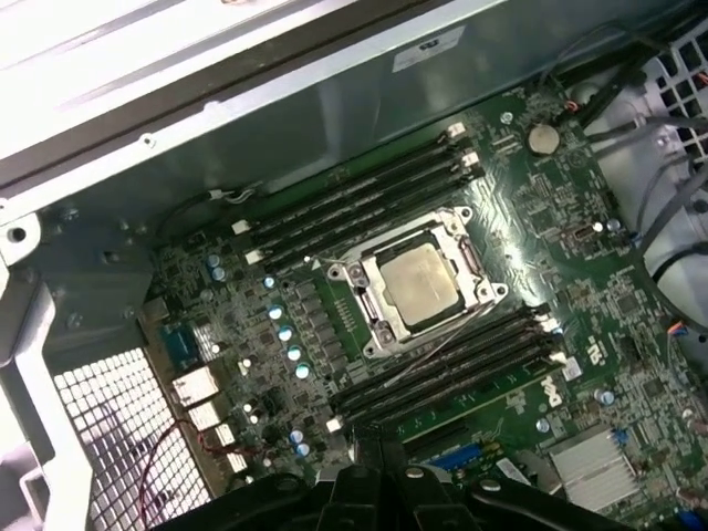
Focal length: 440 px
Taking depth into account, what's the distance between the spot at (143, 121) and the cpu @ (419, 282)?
Approximately 18.7 cm.

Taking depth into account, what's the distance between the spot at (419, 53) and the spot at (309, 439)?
Approximately 23.1 cm.

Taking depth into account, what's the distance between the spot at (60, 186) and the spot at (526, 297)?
Approximately 25.9 cm.

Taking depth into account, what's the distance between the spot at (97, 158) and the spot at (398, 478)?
Approximately 12.8 cm.

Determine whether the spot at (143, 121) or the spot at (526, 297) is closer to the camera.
The spot at (143, 121).

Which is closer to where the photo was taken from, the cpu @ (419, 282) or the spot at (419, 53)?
The spot at (419, 53).

